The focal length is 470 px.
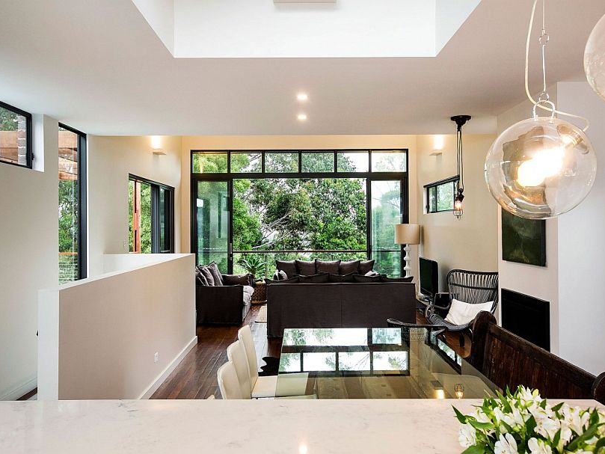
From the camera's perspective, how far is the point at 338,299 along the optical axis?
233 inches

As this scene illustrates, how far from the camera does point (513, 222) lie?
160 inches

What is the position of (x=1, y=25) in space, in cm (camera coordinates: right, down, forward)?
(-153, -102, 235)

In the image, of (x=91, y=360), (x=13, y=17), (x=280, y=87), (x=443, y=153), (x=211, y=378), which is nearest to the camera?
(x=13, y=17)

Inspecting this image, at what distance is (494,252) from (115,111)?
4644mm

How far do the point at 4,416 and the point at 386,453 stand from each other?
1.05 meters

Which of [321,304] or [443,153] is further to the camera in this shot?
[443,153]

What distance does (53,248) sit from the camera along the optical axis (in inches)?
180

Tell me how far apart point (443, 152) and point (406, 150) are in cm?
184

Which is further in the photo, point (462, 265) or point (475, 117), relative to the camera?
point (462, 265)

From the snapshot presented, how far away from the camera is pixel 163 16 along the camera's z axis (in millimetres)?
2670

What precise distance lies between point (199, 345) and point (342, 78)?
3720 millimetres

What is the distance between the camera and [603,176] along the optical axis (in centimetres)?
332

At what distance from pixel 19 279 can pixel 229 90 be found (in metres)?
2.45

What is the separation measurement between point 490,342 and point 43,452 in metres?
2.33

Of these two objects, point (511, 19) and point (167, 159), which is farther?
point (167, 159)

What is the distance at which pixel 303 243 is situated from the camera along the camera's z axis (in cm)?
964

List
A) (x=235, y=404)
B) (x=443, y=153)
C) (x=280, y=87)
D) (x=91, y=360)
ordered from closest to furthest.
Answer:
(x=235, y=404) < (x=91, y=360) < (x=280, y=87) < (x=443, y=153)

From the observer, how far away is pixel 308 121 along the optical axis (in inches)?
187

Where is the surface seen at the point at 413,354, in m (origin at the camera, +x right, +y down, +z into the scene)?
(0.67, 0.76, 2.79)

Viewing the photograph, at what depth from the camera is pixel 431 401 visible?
4.56ft

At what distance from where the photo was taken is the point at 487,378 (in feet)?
7.89

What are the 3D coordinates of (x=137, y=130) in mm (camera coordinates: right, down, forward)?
(-1802, -1057, 5085)
